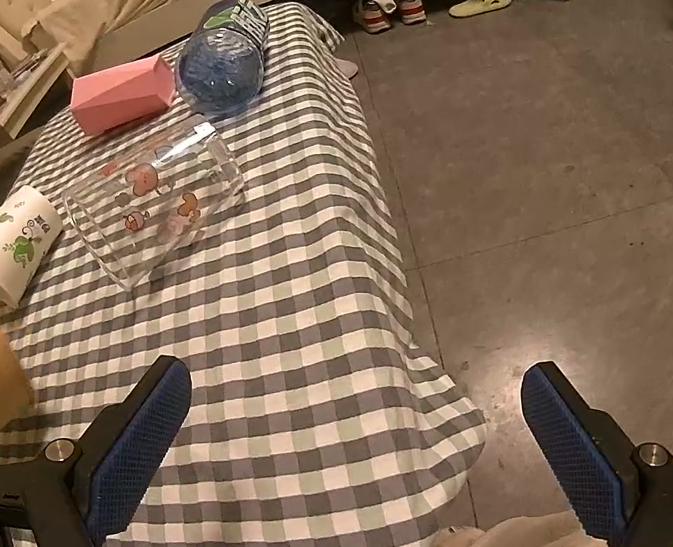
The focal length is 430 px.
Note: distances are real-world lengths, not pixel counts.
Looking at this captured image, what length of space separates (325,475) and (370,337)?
6.2 cm

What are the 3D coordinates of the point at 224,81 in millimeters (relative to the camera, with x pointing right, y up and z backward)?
(-88, 146, -299)

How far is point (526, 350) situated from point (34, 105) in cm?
140.7

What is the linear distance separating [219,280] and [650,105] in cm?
115.0

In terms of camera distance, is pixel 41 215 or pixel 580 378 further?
pixel 580 378

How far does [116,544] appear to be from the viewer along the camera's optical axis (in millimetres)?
158

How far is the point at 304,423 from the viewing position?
0.562ft

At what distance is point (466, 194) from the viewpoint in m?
0.85

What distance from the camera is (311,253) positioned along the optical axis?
0.22m

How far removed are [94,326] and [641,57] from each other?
144.8cm

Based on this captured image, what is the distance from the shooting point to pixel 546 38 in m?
1.08

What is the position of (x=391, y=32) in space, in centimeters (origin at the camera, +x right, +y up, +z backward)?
(18.3, 82.2, -129.4)

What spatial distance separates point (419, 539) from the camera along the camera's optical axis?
135 mm

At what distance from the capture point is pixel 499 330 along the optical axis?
0.68m

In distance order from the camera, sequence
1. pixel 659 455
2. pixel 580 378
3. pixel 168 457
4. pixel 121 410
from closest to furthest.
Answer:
pixel 659 455
pixel 121 410
pixel 168 457
pixel 580 378

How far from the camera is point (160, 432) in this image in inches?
3.68

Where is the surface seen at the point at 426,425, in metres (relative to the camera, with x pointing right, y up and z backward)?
(0.040, -0.069, -0.181)

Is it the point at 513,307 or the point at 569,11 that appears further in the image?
the point at 569,11

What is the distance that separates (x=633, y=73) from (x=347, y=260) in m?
1.22

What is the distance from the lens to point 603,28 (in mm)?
1052

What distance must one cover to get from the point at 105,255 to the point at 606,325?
28.18 inches

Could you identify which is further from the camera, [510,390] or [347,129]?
[510,390]

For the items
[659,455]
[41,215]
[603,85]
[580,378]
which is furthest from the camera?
[603,85]
